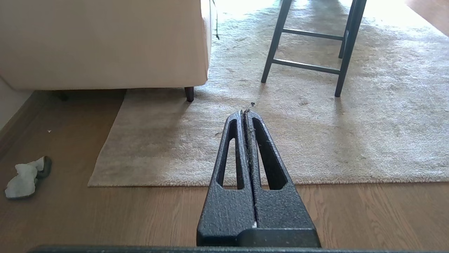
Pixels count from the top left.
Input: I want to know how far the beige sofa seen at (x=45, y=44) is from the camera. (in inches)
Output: 32.1
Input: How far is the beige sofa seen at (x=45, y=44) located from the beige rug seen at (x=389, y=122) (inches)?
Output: 56.1
